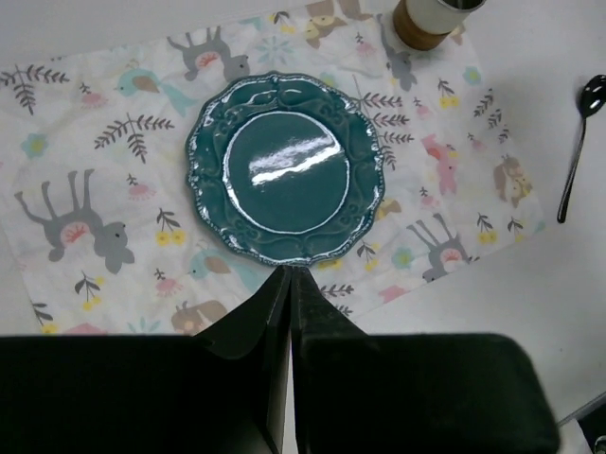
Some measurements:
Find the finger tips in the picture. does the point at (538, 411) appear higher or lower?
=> lower
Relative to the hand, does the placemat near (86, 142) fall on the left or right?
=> left
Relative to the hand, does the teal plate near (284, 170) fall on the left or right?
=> left
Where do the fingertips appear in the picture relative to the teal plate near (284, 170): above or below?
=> below
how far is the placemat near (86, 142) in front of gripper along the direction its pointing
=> 20.9 cm
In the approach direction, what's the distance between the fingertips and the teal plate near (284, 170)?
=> 21.4 cm
